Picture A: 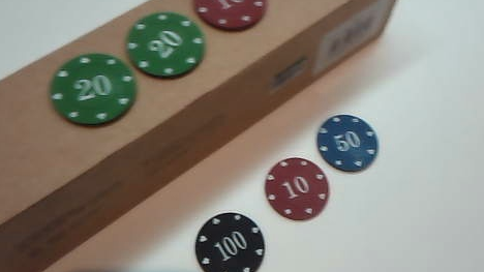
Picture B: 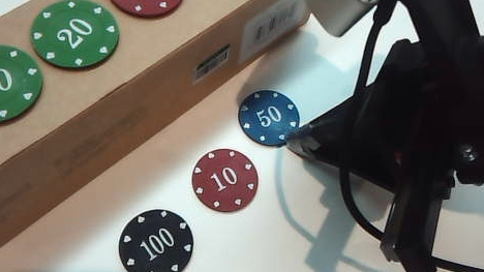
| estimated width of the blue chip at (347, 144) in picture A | 39 millimetres |
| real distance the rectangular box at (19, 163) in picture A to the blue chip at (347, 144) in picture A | 182 millimetres |
